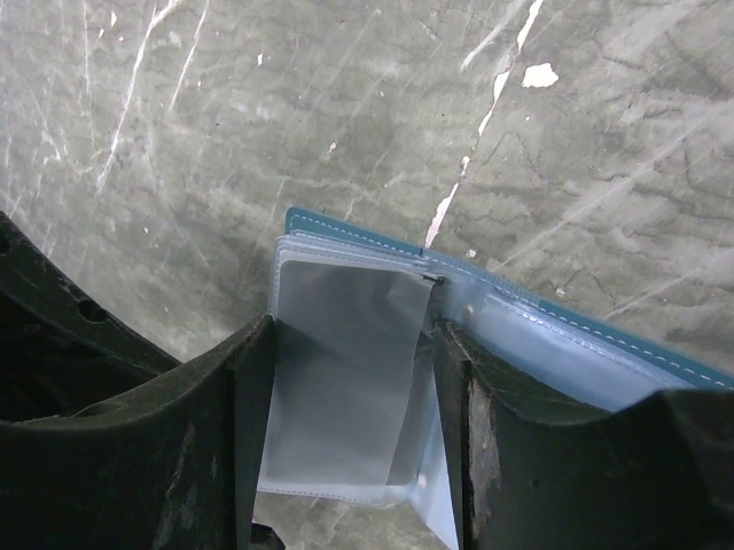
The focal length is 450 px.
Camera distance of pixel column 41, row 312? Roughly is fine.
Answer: 5 inches
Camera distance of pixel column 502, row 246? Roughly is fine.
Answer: 5 inches
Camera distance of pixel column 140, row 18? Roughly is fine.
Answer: 8 inches
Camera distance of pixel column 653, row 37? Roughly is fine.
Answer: 4 inches
